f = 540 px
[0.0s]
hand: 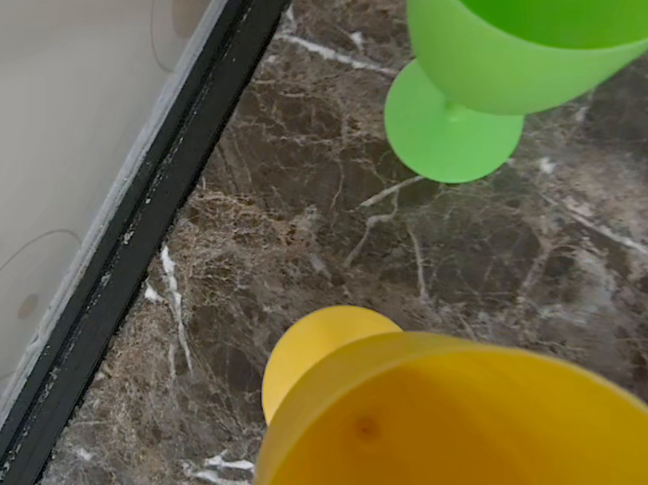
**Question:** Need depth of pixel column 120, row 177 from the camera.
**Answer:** Approx. 35.4 cm.

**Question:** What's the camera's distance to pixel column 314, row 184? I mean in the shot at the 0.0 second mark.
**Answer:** Approx. 31.2 cm.

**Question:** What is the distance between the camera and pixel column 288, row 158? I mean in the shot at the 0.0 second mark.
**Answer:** Approx. 31.4 cm.

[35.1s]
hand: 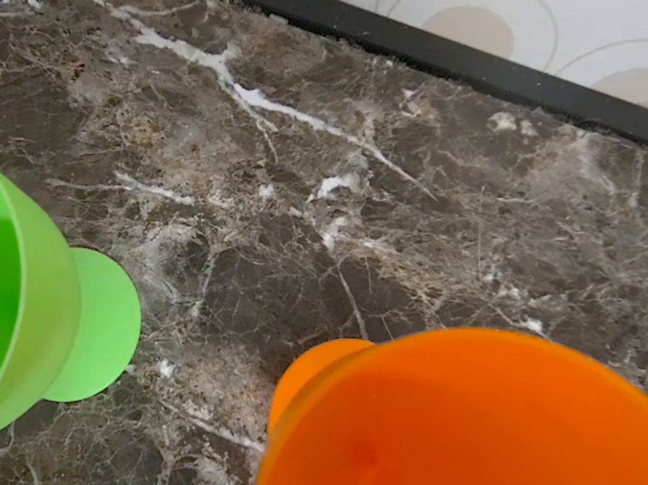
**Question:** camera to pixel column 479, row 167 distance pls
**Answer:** Approx. 32.2 cm.

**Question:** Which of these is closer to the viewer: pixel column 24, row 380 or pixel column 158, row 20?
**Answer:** Pixel column 24, row 380.

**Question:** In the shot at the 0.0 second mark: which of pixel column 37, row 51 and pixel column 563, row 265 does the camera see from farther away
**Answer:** Pixel column 563, row 265.

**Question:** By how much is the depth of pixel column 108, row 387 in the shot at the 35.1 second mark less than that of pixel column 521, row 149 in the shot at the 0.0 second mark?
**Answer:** 4.6 cm.

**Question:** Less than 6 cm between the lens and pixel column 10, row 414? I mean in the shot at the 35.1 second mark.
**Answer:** No.

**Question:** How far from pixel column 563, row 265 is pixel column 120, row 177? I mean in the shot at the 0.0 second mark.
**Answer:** Approx. 27.4 cm.

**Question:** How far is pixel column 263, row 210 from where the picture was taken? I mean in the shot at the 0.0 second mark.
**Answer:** Approx. 31.0 cm.

